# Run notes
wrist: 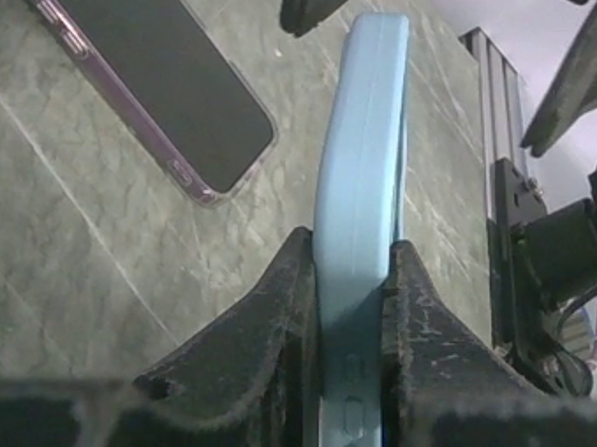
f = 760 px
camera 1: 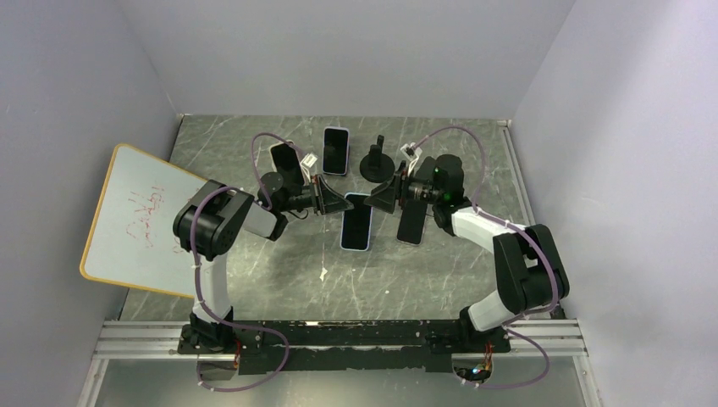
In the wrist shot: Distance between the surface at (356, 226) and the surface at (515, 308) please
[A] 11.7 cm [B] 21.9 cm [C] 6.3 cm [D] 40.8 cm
D
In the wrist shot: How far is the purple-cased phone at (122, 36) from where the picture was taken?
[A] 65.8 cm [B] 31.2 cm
B
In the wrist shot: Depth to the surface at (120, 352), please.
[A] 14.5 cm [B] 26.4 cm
B
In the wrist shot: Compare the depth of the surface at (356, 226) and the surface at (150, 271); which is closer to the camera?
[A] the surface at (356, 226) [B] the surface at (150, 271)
A
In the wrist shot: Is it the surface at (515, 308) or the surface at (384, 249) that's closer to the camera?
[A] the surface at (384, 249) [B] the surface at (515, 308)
A
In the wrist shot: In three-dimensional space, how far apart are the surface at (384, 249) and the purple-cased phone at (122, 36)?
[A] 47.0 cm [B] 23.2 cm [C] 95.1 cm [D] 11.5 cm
B
